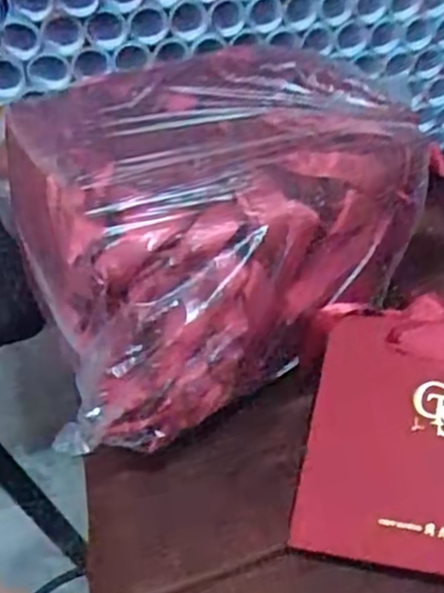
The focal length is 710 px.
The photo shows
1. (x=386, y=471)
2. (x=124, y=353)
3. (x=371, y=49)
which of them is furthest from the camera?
(x=371, y=49)

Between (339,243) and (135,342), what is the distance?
13.6cm

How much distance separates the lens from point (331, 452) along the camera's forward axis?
505mm

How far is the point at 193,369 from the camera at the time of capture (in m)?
0.397

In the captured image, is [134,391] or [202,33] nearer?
[134,391]

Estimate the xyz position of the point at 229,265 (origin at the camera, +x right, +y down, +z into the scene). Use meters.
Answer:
(0.004, -0.016, 0.384)

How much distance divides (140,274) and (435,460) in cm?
27.6

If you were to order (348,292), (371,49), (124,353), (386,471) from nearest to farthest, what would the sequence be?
(124,353)
(348,292)
(386,471)
(371,49)

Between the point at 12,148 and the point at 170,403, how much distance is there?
22.2cm

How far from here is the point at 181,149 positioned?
43.0cm

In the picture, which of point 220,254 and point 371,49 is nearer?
point 220,254

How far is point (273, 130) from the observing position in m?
0.430

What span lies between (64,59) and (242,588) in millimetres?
381

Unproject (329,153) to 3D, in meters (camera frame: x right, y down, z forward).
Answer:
(0.063, -0.083, 0.419)

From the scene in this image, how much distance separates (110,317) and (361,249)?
16.2 centimetres

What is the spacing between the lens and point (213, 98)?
18.26 inches

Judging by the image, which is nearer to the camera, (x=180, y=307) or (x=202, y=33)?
(x=180, y=307)

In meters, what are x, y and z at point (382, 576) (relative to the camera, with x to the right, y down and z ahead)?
(0.090, 0.158, 0.384)

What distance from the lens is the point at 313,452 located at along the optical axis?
0.501 meters

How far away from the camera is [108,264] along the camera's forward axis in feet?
1.268

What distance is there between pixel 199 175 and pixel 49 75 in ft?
0.628

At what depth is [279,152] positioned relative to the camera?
417 mm

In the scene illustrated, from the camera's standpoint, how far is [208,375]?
40.4 cm
